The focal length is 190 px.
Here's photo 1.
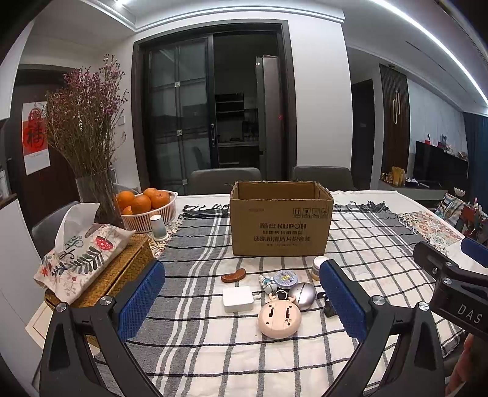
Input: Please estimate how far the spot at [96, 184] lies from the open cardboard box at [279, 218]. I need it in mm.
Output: 476 millimeters
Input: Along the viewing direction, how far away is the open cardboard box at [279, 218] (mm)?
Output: 394 millimeters
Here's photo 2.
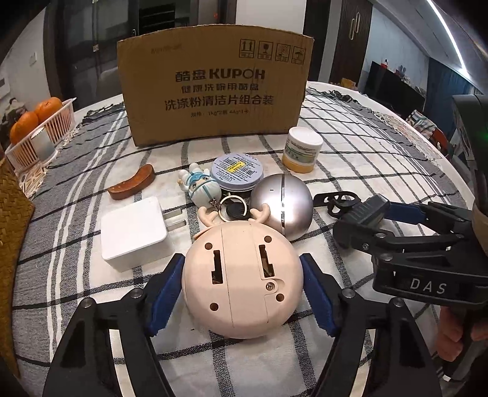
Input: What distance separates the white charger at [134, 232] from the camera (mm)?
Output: 115 millimeters
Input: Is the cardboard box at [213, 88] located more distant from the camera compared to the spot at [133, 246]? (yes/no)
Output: yes
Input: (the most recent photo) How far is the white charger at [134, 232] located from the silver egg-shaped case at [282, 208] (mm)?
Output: 106 millimeters
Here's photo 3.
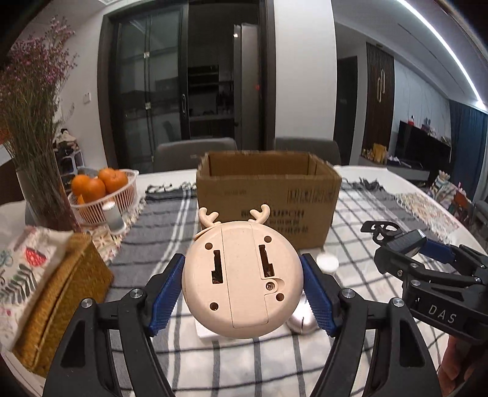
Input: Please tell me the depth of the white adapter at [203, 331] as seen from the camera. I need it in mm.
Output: 191 millimeters
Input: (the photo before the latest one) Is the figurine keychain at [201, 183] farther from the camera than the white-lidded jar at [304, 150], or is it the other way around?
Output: the white-lidded jar
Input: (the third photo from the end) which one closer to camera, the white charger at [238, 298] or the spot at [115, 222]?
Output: the white charger at [238, 298]
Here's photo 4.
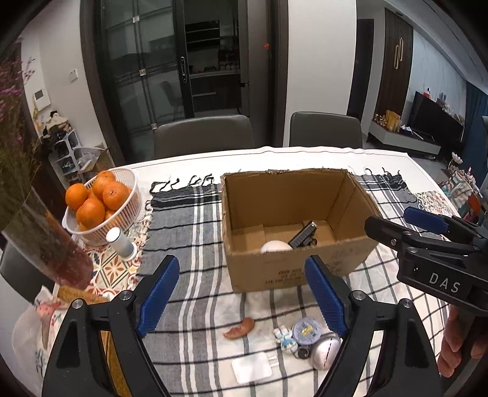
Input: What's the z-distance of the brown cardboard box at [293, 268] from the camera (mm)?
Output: 235 millimeters
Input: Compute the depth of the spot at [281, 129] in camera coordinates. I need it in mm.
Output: 1439 millimeters
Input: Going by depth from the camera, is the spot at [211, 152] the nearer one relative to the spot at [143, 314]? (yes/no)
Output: no
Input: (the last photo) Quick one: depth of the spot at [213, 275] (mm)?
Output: 334 millimeters
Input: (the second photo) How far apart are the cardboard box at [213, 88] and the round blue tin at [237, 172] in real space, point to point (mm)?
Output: 106 millimeters
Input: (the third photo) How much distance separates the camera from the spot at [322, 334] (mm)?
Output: 196 millimeters
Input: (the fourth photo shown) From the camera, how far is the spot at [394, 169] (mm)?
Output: 576 millimeters
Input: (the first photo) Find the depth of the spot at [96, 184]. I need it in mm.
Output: 388 millimeters
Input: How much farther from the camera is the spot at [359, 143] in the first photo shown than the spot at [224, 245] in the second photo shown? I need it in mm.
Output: 2885 millimeters
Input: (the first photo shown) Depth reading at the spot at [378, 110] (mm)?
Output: 2109 millimeters
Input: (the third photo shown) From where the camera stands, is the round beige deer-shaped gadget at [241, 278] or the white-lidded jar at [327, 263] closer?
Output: the round beige deer-shaped gadget
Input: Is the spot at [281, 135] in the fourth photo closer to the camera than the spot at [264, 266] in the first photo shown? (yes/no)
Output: no
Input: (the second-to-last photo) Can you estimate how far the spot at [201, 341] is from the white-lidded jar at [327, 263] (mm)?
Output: 216 millimeters
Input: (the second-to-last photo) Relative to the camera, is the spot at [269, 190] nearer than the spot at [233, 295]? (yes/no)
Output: no
